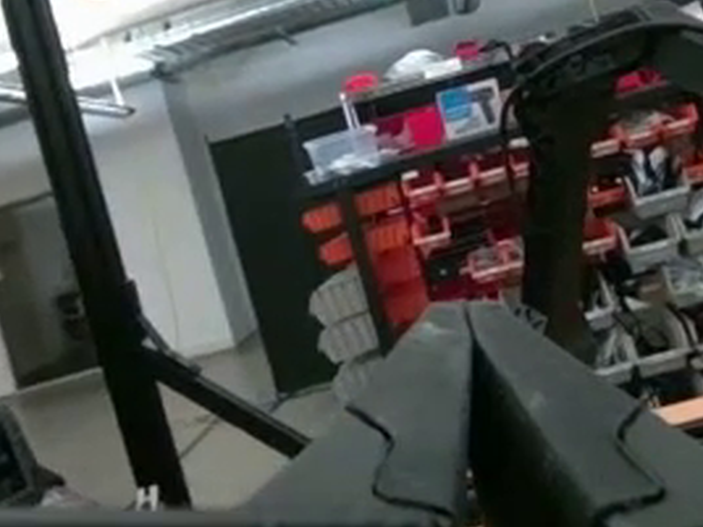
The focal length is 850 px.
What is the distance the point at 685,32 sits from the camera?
555 mm

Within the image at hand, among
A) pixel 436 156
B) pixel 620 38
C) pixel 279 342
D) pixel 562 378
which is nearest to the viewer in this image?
pixel 562 378

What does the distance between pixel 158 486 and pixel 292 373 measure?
4025mm

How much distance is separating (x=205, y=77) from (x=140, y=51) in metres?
0.417

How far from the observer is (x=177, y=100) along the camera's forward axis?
5177mm

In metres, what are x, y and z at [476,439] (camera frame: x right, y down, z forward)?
(0.013, 0.018, 0.090)

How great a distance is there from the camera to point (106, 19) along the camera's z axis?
15.190ft

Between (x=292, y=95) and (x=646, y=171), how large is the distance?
3105 mm

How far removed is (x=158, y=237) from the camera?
5.174 metres

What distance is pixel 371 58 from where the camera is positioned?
16.547 ft

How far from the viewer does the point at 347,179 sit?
9.303ft

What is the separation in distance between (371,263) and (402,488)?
2767 mm

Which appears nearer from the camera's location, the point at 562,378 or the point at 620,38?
the point at 562,378

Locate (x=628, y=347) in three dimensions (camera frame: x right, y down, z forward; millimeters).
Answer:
(775, 232, 2371)

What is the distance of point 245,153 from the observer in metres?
4.834

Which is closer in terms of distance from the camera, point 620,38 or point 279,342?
point 620,38

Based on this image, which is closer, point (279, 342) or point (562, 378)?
point (562, 378)

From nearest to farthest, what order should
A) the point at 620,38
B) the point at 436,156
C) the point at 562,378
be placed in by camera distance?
the point at 562,378
the point at 620,38
the point at 436,156

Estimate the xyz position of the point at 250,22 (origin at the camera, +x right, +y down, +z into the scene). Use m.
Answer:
(-0.584, -1.403, 4.834)

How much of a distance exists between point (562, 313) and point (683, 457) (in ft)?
2.152

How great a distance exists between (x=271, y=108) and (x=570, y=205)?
14.981 ft

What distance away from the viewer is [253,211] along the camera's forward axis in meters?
4.833

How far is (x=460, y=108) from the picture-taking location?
106.13 inches
